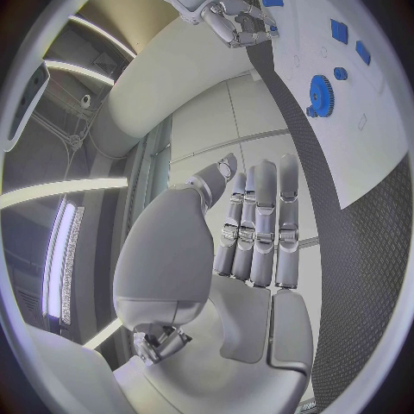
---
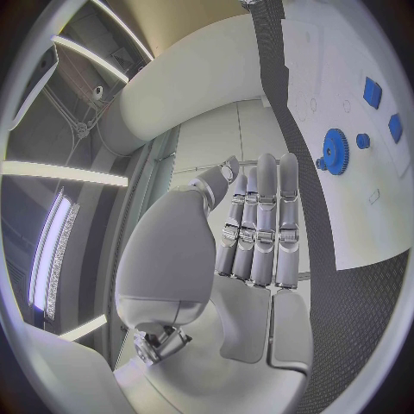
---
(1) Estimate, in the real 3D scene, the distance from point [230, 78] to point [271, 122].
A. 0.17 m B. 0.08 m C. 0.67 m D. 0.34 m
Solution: C. 0.67 m
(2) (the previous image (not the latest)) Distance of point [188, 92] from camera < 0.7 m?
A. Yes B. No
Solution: B. No
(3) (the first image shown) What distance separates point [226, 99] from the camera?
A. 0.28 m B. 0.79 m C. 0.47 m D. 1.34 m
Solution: D. 1.34 m
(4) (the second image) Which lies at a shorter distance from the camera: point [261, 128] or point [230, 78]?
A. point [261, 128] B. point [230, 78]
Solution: B. point [230, 78]
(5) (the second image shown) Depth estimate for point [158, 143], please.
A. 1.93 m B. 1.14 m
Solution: A. 1.93 m
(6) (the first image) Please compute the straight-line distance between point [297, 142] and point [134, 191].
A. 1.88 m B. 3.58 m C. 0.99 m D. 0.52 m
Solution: A. 1.88 m
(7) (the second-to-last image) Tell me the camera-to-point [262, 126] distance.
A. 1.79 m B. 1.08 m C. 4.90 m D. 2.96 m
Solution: B. 1.08 m
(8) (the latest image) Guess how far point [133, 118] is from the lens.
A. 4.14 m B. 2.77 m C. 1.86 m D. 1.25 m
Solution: D. 1.25 m
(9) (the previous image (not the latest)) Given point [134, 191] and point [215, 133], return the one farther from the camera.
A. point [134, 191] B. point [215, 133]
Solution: A. point [134, 191]
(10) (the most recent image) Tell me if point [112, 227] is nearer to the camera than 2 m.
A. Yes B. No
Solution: A. Yes
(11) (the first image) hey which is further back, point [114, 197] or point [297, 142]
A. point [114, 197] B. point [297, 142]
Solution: A. point [114, 197]
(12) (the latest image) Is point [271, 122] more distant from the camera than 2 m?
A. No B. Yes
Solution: A. No
